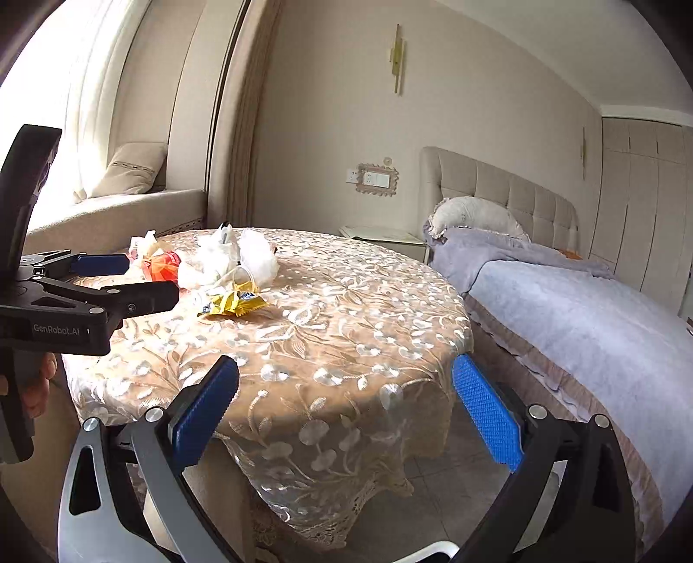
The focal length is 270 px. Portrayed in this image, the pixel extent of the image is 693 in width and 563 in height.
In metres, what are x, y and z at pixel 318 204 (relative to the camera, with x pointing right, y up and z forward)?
(-0.173, 0.513, 1.639)

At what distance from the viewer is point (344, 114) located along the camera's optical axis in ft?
4.742

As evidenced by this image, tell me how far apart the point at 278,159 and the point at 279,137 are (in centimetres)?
14.6

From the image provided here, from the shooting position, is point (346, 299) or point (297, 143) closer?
point (346, 299)

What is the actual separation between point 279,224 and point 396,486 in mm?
1598

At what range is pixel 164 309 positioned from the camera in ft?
0.418

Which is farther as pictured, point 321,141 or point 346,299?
point 321,141

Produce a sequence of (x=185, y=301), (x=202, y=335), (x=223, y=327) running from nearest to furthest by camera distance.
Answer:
(x=202, y=335), (x=223, y=327), (x=185, y=301)

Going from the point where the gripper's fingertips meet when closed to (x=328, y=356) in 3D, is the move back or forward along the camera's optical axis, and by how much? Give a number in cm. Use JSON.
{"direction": "forward", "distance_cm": 11.5}

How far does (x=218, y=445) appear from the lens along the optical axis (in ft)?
0.516

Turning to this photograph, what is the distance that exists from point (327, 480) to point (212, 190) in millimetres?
1200

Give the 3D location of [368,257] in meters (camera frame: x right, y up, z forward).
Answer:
(0.055, 0.065, 0.624)

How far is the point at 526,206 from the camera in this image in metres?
1.752

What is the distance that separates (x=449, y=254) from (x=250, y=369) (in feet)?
4.061

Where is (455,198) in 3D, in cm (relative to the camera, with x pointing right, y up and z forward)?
(68.6, 53.4, 149.8)

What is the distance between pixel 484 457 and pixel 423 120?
6.221 ft

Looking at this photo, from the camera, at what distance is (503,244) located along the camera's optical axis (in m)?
1.332

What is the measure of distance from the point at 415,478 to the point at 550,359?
1.801ft

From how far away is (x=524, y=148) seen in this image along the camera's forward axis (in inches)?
65.23

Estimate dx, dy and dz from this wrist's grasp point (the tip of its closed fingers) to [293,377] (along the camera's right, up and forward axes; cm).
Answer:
(-4.4, -4.0, 7.9)

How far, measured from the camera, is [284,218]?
1.632 m

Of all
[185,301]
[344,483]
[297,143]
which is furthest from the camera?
[297,143]

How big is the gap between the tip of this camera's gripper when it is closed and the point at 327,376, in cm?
9.6

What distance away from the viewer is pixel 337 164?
156.4 centimetres

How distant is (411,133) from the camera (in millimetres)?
1542

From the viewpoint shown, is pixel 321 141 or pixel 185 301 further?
pixel 321 141

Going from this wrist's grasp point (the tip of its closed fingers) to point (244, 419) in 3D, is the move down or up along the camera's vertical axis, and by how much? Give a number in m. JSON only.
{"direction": "down", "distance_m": 0.057}
